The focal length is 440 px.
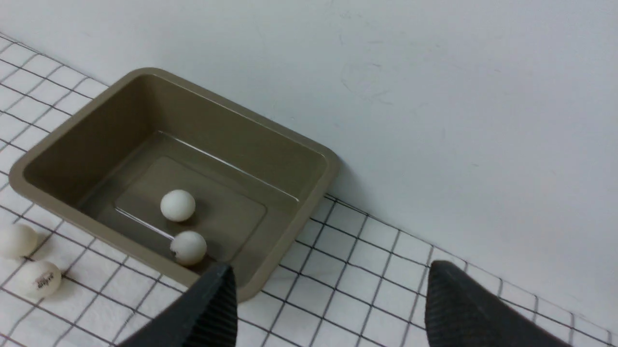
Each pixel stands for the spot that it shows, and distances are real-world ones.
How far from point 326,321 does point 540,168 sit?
0.28m

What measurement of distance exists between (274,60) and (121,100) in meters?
0.22

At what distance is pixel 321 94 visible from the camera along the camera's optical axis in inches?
18.86

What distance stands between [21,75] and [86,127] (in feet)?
0.79

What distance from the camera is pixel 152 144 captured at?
613mm

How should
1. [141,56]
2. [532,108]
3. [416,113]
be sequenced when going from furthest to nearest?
[141,56], [416,113], [532,108]

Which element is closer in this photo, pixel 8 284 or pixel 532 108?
pixel 532 108

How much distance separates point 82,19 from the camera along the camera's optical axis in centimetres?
58.4

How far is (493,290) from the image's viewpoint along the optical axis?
1.832 feet

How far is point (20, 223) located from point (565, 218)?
1.927 ft

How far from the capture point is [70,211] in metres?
0.45

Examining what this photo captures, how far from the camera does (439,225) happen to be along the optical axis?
0.55 m

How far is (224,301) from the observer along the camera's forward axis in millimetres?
104

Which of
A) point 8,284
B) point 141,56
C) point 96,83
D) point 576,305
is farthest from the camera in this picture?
point 96,83

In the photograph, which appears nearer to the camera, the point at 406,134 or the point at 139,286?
the point at 406,134

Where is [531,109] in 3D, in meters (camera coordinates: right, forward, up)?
(0.181, 0.375, 0.061)

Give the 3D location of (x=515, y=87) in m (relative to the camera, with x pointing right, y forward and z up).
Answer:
(0.164, 0.366, 0.078)

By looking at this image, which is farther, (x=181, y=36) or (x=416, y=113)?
(x=181, y=36)

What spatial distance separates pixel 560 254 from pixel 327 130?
296mm

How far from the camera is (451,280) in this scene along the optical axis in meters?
0.10

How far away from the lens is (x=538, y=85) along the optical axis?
356 millimetres

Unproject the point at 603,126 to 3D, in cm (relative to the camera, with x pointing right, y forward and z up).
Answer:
(23.1, 35.6, 4.4)

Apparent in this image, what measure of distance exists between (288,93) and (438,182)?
19.9cm
